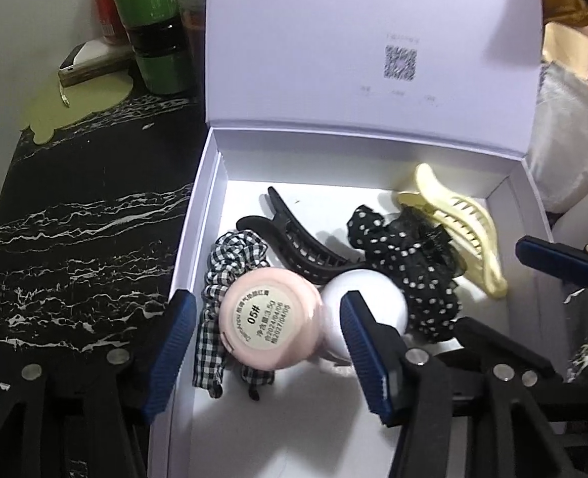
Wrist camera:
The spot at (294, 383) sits 16.8 cm from the camera.
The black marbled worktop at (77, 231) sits 20.4 cm from the camera.
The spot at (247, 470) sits 14.5 cm from the camera.
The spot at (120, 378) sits 6.7 cm from the camera.
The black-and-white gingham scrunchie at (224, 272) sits 16.5 cm from the camera.
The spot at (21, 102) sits 31.4 cm from the camera.
